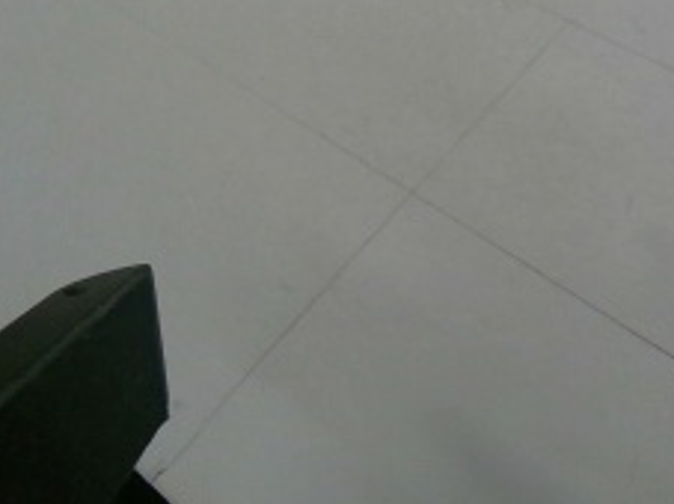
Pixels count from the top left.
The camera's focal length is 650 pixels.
**How far back from the lens is the spot at (331, 134)?
A) 0.219 meters
B) 0.106 meters
C) 0.454 meters**
A

**How distant is the spot at (515, 28) from the spot at (506, 280)?
A) 0.103 meters
B) 0.205 meters**
A

**If you measured straight from the spot at (331, 134) to the spot at (22, 209) with a ruler, what would you get?
A) 0.103 meters
B) 0.292 meters
C) 0.491 meters
D) 0.174 meters**
A

